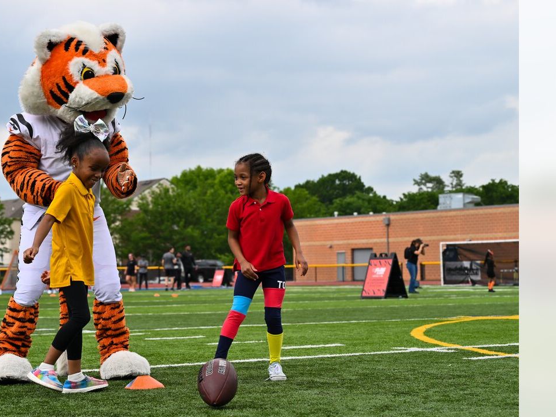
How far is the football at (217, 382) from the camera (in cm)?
486.7
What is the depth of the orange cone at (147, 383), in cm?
569.5
